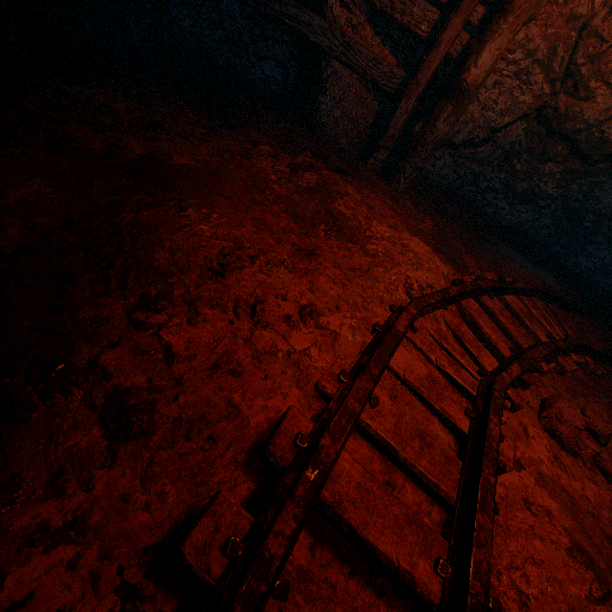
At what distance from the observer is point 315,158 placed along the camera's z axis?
10.8ft

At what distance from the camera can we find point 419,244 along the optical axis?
2.84 metres

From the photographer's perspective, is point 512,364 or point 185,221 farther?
point 512,364

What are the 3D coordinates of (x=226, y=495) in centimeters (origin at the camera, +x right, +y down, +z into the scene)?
(-27, 65, 104)

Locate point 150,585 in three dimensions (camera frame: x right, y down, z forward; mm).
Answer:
(-481, 866, 948)

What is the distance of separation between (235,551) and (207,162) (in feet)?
7.33

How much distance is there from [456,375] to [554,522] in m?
0.86

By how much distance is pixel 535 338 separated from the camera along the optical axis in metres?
2.90

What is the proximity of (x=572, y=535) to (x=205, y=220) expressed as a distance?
8.72ft

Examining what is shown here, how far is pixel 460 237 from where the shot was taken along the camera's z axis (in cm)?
404

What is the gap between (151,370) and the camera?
50.4 inches

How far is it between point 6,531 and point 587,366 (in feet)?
13.7

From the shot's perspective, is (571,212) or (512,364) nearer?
(512,364)

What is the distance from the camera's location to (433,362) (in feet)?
6.57

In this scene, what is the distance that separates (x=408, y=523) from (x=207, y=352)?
1111mm

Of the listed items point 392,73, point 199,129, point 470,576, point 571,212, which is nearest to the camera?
point 470,576

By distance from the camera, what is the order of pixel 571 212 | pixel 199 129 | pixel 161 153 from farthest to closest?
pixel 571 212, pixel 199 129, pixel 161 153

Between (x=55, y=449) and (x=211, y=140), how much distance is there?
2.45 metres

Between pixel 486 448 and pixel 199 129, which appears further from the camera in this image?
pixel 199 129

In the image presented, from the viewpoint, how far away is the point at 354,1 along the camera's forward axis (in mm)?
3170

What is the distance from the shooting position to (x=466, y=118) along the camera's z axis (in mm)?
4152

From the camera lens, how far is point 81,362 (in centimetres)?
123

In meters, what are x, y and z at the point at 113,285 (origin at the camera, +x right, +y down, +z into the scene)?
(-0.91, -0.10, 1.44)
